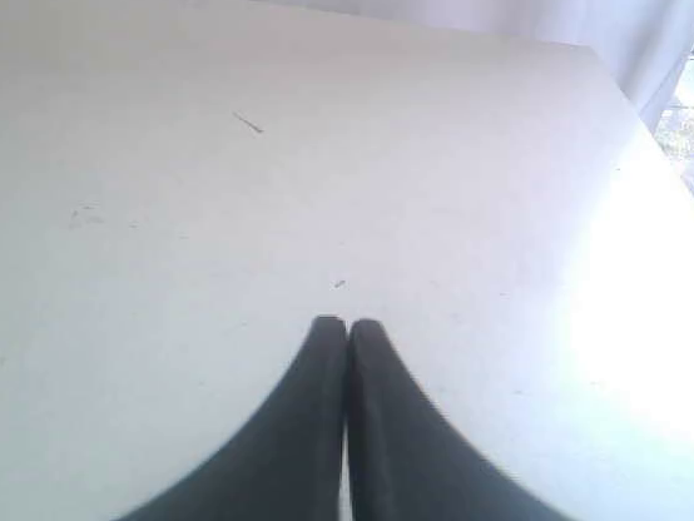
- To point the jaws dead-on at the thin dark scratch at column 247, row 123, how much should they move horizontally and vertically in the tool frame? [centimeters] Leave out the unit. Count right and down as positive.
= [-7.1, 4.3]
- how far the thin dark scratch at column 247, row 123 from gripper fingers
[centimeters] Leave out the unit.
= 36.1
